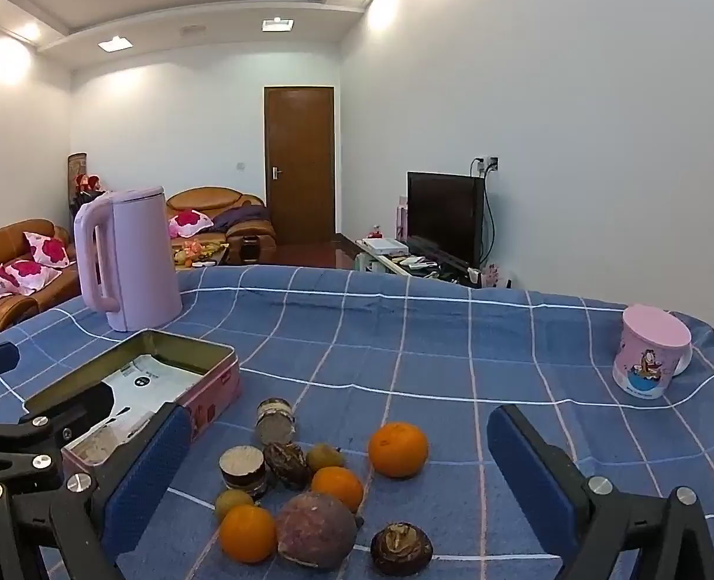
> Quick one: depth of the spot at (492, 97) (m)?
Around 1.544 m
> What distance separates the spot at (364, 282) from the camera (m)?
Around 0.529 m
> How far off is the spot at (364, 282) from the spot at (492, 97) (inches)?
Around 61.3 in
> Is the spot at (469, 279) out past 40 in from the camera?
Yep
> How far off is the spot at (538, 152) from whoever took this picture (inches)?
Around 52.4 in
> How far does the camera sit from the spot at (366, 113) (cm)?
Around 335.1 cm
